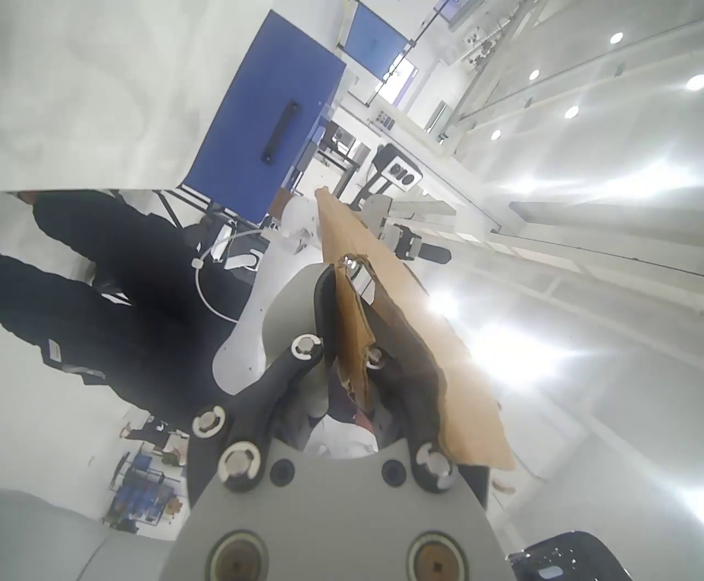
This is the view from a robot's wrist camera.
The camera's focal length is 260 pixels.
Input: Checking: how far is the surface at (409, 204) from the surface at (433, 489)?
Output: 26.7 ft
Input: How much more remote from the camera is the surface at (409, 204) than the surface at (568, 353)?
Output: 9.8 ft
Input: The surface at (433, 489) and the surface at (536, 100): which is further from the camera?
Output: the surface at (536, 100)
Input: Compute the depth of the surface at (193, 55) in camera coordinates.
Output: 1.0 ft
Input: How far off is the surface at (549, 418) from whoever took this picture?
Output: 14.5 ft
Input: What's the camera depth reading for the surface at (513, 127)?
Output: 16.7 ft
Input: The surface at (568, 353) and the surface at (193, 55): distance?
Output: 20.4 ft
